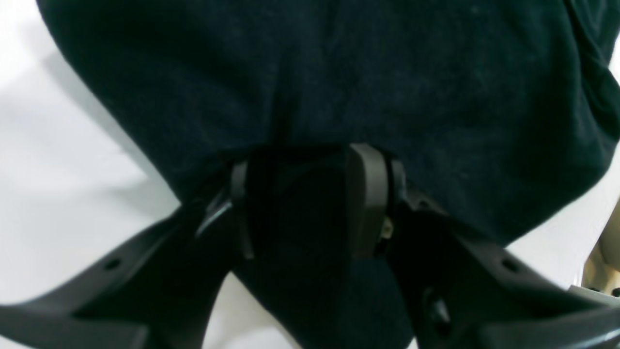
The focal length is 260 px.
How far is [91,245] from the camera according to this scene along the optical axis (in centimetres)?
9.6

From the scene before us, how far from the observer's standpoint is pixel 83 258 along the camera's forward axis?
0.315ft

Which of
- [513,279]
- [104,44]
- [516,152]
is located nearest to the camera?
[513,279]

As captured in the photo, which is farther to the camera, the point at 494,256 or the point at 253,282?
the point at 253,282

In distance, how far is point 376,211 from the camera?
3.31 inches

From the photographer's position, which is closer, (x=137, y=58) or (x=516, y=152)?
(x=137, y=58)

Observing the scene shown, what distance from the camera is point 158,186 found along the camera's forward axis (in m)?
0.098

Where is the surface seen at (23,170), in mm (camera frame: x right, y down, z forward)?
(-103, -2, 91)

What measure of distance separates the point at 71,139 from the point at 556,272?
29.2cm

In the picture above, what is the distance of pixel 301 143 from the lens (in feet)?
0.365

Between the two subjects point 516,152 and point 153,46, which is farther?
point 516,152

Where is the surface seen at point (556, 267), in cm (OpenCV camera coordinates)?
(17.6, 6.5, 18.9)

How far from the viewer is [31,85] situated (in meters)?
0.090

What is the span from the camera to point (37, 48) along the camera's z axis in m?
0.090

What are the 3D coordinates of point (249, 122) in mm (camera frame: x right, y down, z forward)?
(-26, -22, 103)

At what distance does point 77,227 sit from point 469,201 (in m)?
0.176

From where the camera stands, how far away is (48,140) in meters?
0.092

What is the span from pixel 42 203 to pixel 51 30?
0.061m

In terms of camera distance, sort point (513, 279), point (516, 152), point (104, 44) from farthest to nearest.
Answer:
1. point (516, 152)
2. point (104, 44)
3. point (513, 279)

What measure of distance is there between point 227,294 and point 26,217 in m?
0.076

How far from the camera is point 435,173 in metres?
0.136

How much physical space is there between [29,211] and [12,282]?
0.086ft

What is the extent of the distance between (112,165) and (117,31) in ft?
0.151
